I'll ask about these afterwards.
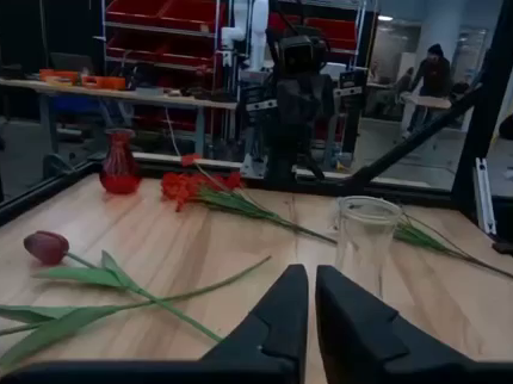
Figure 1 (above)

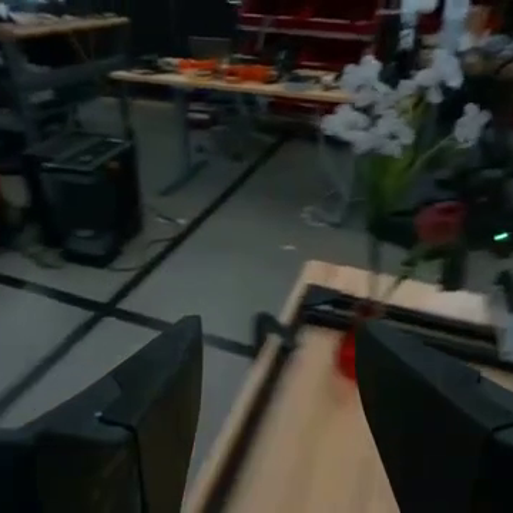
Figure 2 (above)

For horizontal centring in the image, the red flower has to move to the left.
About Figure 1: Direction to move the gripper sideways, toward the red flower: left.
